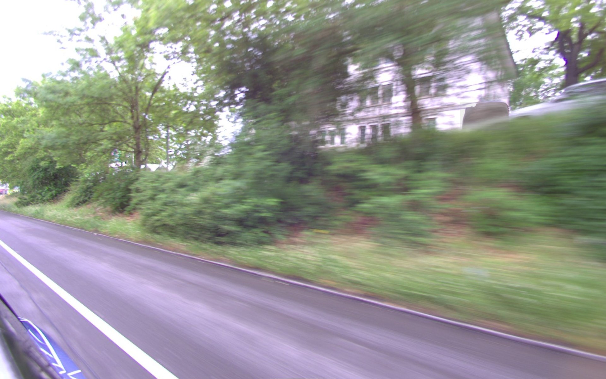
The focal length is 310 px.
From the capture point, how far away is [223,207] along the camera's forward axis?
7.99 metres

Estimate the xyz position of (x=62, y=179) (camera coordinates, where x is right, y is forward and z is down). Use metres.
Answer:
(-23.62, 31.59, -0.88)

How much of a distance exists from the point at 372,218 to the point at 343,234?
938 millimetres

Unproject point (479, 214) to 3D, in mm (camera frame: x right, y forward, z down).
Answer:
(3625, 6293, 503)

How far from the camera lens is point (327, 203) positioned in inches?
331

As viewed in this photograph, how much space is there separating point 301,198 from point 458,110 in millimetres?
4631

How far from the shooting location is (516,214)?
225 inches

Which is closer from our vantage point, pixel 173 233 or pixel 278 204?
pixel 278 204

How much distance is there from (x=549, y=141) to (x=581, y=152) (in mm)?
2336

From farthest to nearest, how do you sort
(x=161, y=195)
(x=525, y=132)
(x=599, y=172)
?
(x=161, y=195)
(x=525, y=132)
(x=599, y=172)

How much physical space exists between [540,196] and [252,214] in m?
6.02

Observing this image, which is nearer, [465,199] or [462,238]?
[462,238]

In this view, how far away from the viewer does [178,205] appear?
9805 millimetres

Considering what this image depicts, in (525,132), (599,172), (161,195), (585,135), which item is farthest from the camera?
(161,195)

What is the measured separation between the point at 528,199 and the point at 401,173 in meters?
2.31

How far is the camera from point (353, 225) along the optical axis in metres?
7.68

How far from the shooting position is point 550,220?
537cm

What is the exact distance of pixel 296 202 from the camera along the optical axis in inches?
345

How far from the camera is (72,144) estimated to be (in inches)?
626

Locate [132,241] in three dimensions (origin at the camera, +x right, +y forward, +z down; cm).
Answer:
(-597, 1134, 185)

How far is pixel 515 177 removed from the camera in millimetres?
6473

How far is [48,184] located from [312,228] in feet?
114
